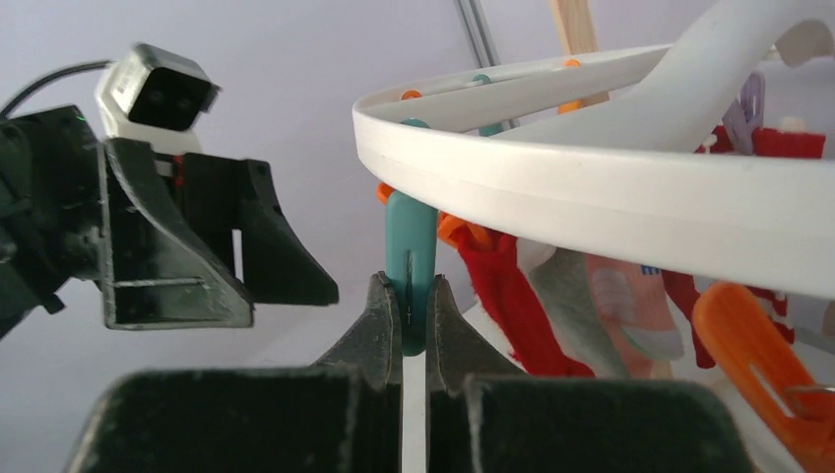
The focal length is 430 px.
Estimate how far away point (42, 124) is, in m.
0.257
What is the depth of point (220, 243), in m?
0.279
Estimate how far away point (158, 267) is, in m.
0.220
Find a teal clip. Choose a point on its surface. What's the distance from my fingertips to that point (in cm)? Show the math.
Where the fingertips would meet: at (416, 285), depth ≈ 14.9 cm
Teal clip: at (410, 216), depth ≈ 11.7 cm
Ahead = object depth - fingertip depth = 11.7 - 14.9 = -3.2 cm
Right of the fingertips ≈ -0.1 cm
Down from the fingertips ≈ -2.3 cm
Total distance = sqrt(ahead^2 + right^2 + down^2) = sqrt((-3.2)^2 + (-0.1)^2 + (-2.3)^2) = 3.9 cm
